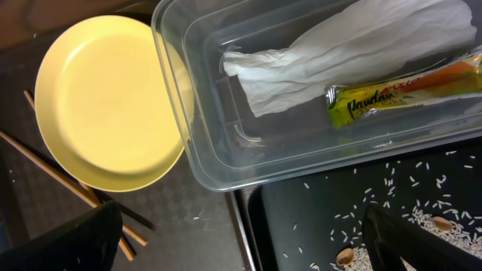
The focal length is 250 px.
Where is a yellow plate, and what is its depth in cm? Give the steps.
Location: (109, 131)
Opposite edges: (79, 23), (126, 190)
Size in pixels = sqrt((126 - 79)^2 + (190 - 23)^2) = 173 px
True size: about 18.7 cm
Depth = focal length * true size / size in pixels = 250 * 18.7 / 173 = 27.0 cm
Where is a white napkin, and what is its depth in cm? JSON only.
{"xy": [384, 33], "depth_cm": 21.1}
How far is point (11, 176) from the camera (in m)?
0.312
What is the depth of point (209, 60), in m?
0.254
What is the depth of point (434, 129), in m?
0.214
